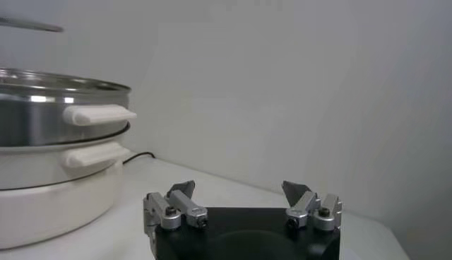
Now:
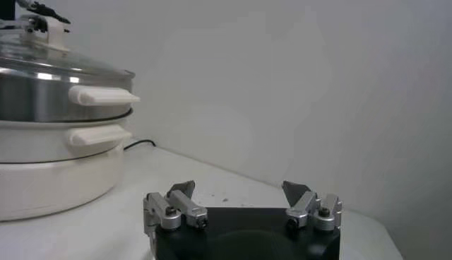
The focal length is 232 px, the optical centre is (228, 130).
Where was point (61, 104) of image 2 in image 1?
[56, 126]
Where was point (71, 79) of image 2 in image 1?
[66, 100]
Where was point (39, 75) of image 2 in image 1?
[32, 98]
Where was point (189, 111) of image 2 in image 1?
[187, 122]
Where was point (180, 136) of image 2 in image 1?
[179, 146]
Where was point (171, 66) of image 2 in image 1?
[167, 77]
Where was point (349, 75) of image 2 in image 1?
[346, 78]
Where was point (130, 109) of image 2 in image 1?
[127, 124]
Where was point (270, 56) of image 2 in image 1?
[265, 63]
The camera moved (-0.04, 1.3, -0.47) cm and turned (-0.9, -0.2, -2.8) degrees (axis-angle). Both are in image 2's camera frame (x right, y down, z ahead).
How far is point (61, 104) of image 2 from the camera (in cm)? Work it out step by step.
Same point in image 1: (56, 126)
Lens distortion: small
Corrected for the turn = (56, 126) rotated by (0.9, 0.2, 2.8) degrees = (58, 114)
Parallax in y = 114 − 104 = 10 px
Pixels from centre = 114 − 130 = -16 px
Depth = (focal length × move down − pixels from centre × move ahead) ÷ parallax = (232 × 1.3 − (-16) × (-0.47)) ÷ 10 = (301.6 − 7.52) ÷ 10 = 294.08 ÷ 10 = 29.4 cm
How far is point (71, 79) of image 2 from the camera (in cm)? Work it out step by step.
Same point in image 1: (66, 100)
Lens distortion: small
Corrected for the turn = (66, 100) rotated by (0.9, 0.2, 2.8) degrees = (69, 88)
Parallax in y = 88 − 79 = 9 px, too small to triangulate
Depth ≈ 29.8 cm
